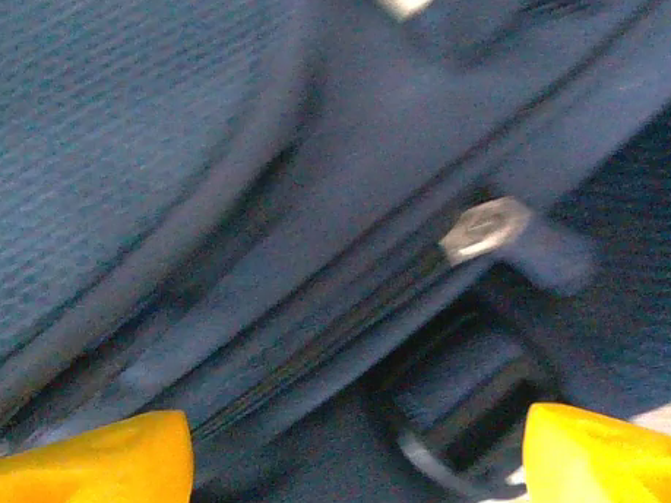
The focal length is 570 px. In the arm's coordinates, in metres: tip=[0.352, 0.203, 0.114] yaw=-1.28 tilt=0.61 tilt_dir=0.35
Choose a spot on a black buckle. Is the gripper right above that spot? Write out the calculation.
Black buckle: pixel (469, 402)
Where the gripper would land: (364, 404)
Error right in the picture ≈ 0.022 m
Error up in the picture ≈ 0.001 m
Picture right, in the arm's axes = (cos(yaw), sin(yaw)) = (cos(-1.28), sin(-1.28)) = (0.287, -0.958)
Picture up, in the arm's axes = (-sin(yaw), cos(yaw)) = (0.958, 0.287)
Move = error right × picture right + error up × picture up = 0.022 × (0.287, -0.958) + 0.001 × (0.958, 0.287) = (0.007, -0.021) m
Target = tip + move = (0.352, 0.203) + (0.007, -0.021) = (0.359, 0.182) m
Length of the move = √(0.007² + (-0.021)²) = 0.022 m
Lined up (within 0.02 m)? 0.022 ≥ 0.02, so no
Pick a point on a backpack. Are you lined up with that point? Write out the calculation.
Backpack: pixel (57, 87)
Where the gripper would land: (364, 404)
Error right in the picture ≈ -0.035 m
Error up in the picture ≈ 0.047 m
Picture right, in the arm's axes = (cos(yaw), sin(yaw)) = (cos(-1.28), sin(-1.28)) = (0.287, -0.958)
Picture up, in the arm's axes = (-sin(yaw), cos(yaw)) = (0.958, 0.287)
Move = error right × picture right + error up × picture up = -0.035 × (0.287, -0.958) + 0.047 × (0.958, 0.287) = (0.035, 0.047) m
Target = tip + move = (0.352, 0.203) + (0.035, 0.047) = (0.387, 0.250) m
Length of the move = √(0.035² + 0.047²) = 0.059 m
Lined up (within 0.02 m)? 0.059 ≥ 0.02, so no
